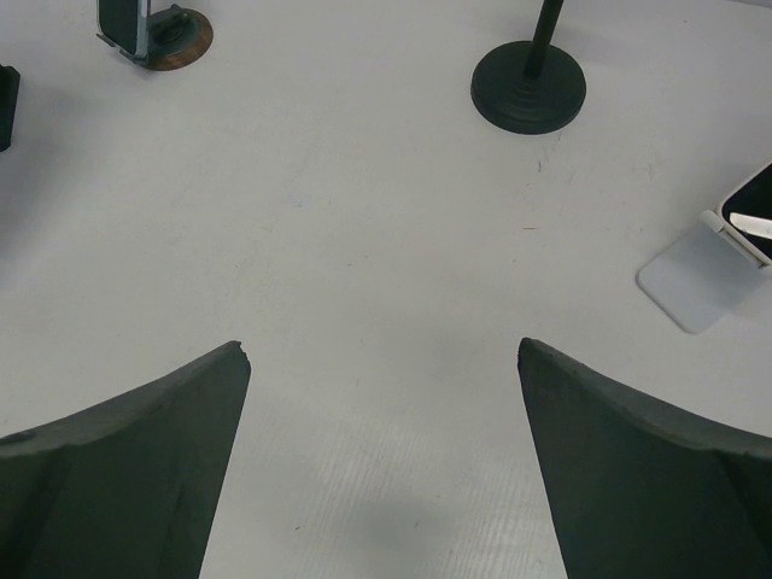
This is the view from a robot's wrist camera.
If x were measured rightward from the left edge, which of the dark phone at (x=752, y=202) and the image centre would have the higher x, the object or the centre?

the object

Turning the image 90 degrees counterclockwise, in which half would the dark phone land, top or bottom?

top

